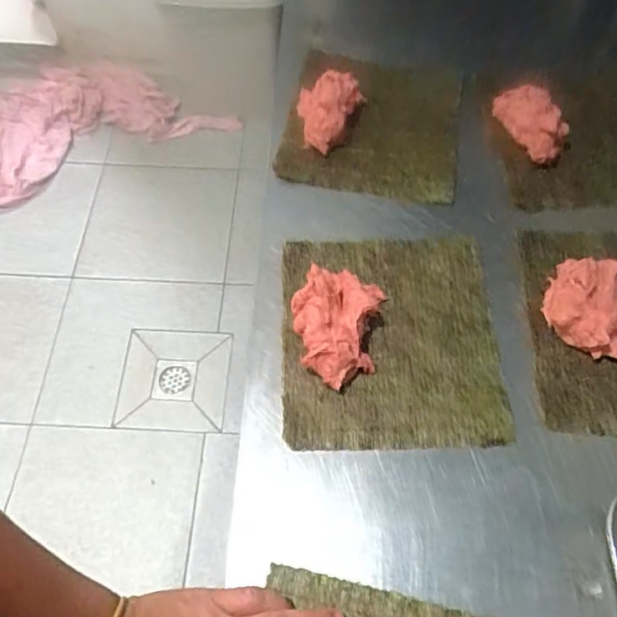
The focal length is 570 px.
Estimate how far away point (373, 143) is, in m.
0.593
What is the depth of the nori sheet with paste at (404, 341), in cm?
49.0
